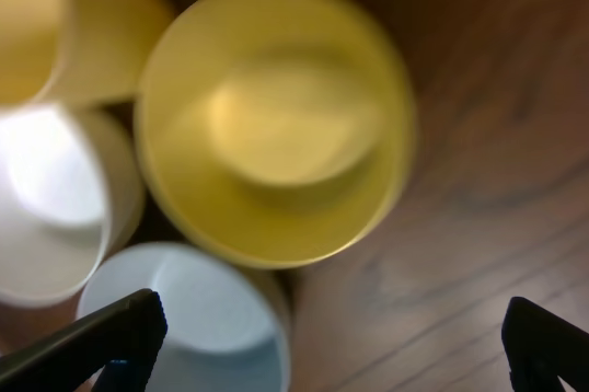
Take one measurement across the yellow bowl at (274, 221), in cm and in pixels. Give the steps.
Real size ≈ 13.1 cm
Opposite edges: (137, 133), (413, 133)
Size in pixels = 413 - 137 = 276 px
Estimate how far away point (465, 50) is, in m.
0.17
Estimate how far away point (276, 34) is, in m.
0.17
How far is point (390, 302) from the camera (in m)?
0.20
